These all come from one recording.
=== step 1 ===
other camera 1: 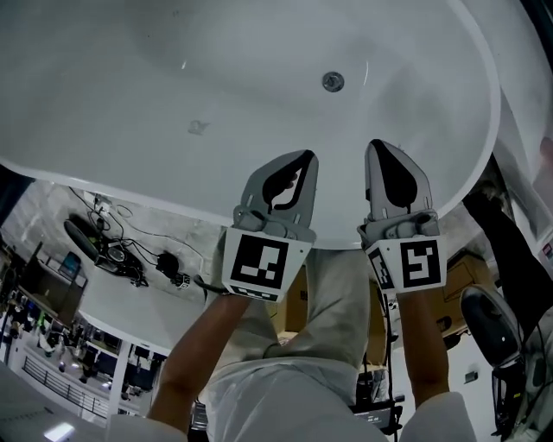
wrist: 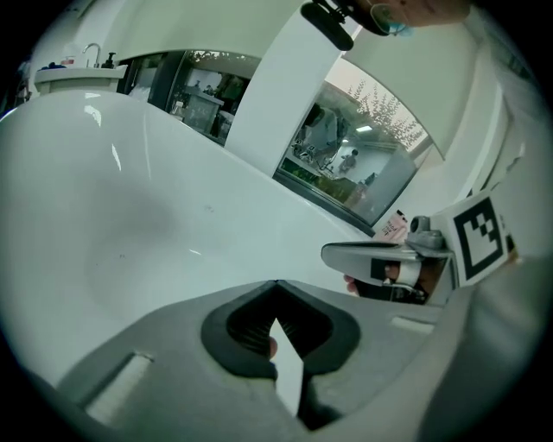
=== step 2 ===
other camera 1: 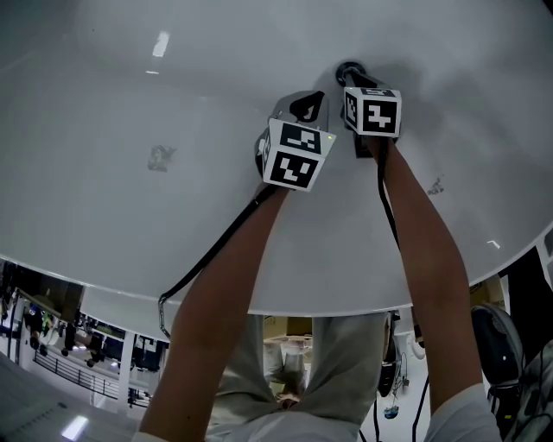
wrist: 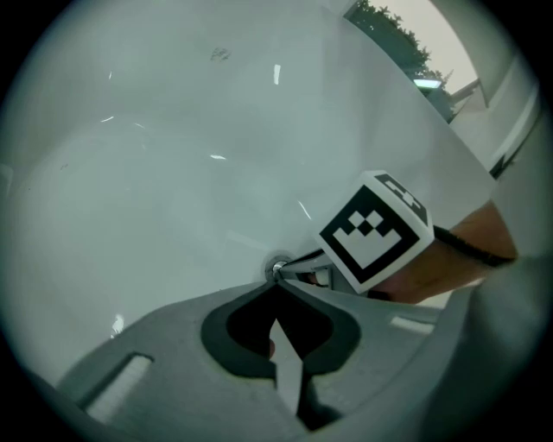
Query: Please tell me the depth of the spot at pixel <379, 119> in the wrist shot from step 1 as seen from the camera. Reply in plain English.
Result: It's roughly 567 mm from the lens.
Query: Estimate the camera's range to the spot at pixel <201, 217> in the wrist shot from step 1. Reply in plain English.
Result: 457 mm from the camera.
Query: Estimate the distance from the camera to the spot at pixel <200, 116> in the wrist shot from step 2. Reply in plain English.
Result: Depth: 211 mm.
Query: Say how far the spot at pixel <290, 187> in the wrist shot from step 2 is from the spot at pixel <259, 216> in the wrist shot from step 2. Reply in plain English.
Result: Just about 95 mm.
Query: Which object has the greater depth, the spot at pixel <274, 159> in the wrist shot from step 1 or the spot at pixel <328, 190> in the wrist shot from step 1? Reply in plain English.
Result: It's the spot at pixel <328, 190> in the wrist shot from step 1.
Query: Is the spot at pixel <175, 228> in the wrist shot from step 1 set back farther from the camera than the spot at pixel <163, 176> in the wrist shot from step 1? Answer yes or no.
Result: Yes.
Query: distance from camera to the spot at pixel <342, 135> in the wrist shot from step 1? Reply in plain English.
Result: About 690 mm.
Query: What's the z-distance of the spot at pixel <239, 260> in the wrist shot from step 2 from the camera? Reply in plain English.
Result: Its depth is about 242 mm.
